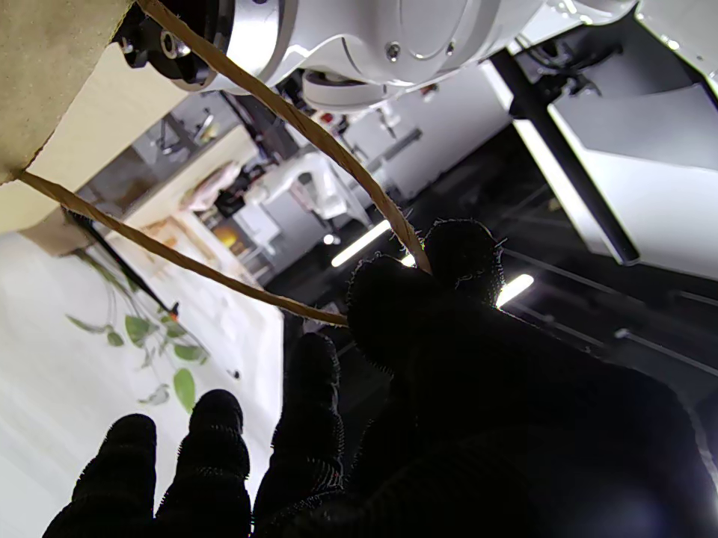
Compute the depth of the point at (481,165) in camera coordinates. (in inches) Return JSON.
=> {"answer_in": 164}
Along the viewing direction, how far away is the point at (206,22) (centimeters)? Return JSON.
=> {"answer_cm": 13}
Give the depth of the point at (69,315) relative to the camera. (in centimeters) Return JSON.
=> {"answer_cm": 71}
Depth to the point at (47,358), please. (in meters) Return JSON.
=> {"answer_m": 0.59}
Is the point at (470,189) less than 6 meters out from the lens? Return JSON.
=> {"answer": true}
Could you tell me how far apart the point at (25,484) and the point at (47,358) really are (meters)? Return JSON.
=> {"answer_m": 0.23}
